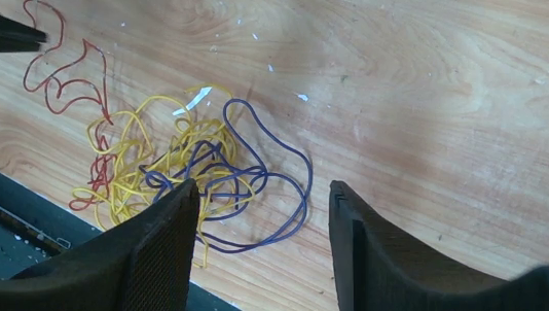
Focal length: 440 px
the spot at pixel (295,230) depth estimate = 25.5 cm
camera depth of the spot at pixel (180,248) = 11.8 cm
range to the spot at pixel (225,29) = 26.6 cm
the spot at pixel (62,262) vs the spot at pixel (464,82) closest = The spot at pixel (62,262)
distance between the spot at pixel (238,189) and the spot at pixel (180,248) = 15.2 cm
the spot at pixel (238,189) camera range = 27.0 cm
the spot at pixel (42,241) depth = 34.5 cm
